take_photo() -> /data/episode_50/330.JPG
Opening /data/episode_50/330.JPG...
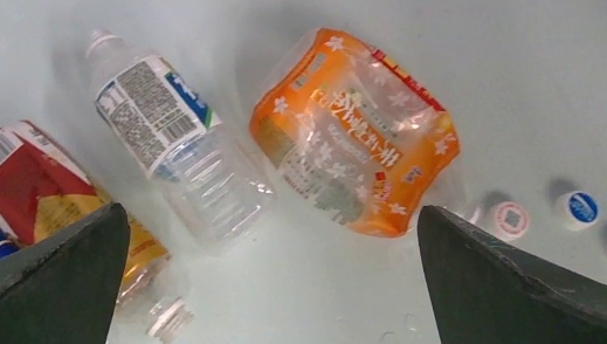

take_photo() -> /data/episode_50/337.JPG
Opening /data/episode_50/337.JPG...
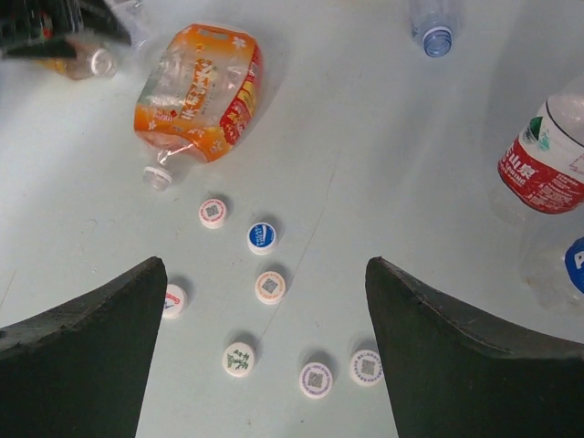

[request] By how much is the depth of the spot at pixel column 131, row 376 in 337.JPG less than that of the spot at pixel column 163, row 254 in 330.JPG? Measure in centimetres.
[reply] 22.5 centimeters
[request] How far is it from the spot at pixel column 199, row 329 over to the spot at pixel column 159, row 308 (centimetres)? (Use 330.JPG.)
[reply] 4.7 centimeters
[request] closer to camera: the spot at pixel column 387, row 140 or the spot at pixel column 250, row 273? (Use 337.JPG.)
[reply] The spot at pixel column 250, row 273
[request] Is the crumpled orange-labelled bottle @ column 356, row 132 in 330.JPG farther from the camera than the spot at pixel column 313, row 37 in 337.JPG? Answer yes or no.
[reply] No
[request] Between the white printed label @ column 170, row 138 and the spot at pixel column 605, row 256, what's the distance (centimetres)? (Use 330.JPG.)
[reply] 35.1 centimeters
